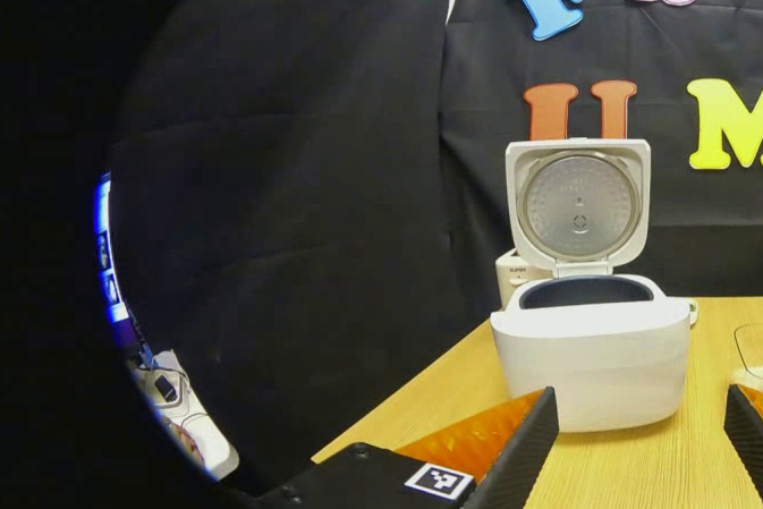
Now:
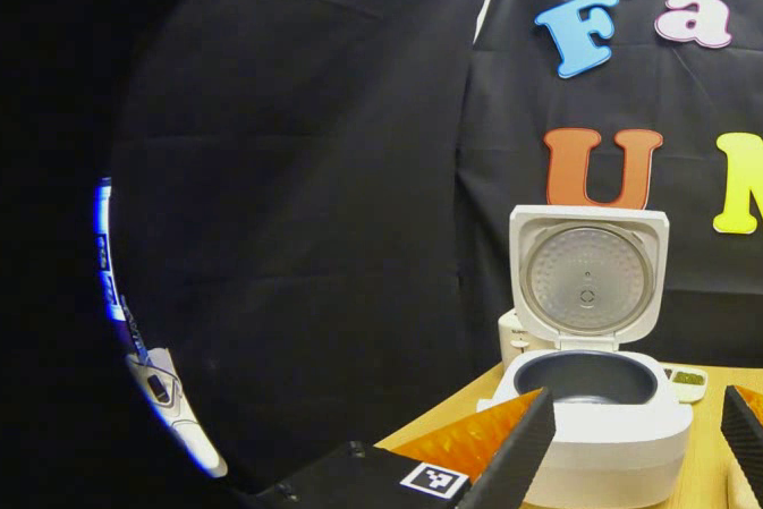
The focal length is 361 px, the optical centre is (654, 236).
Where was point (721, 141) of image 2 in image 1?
[692, 86]
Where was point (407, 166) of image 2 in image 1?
[395, 132]
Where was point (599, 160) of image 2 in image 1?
[577, 111]
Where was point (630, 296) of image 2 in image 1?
[620, 218]
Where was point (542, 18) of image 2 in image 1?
out of view
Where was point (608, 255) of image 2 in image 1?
[597, 180]
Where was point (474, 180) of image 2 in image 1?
[458, 141]
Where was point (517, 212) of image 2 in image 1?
[511, 147]
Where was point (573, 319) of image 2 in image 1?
[568, 245]
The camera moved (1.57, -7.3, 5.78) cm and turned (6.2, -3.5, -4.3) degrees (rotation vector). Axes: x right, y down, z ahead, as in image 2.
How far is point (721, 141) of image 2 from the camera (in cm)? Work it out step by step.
Same point in image 1: (692, 86)
Lens distortion: too large to triangulate
Depth ~ 91.3 cm
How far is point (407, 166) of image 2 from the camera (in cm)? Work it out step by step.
Same point in image 1: (395, 132)
Lens distortion: too large to triangulate
Depth ~ 75.1 cm
